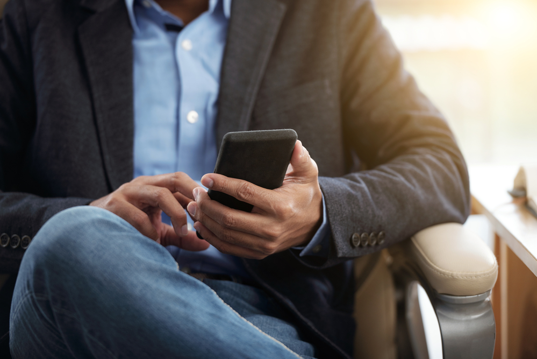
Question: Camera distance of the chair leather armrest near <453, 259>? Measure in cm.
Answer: Depth: 54.7 cm.

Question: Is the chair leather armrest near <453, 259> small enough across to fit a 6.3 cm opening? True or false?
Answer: False

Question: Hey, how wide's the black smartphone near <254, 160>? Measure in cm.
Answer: Looks like 6.9 cm.

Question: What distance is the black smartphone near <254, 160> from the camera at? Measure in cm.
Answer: I'd say 47.9 cm.

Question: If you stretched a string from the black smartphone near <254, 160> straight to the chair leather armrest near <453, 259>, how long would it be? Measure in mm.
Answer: 257 mm or so.

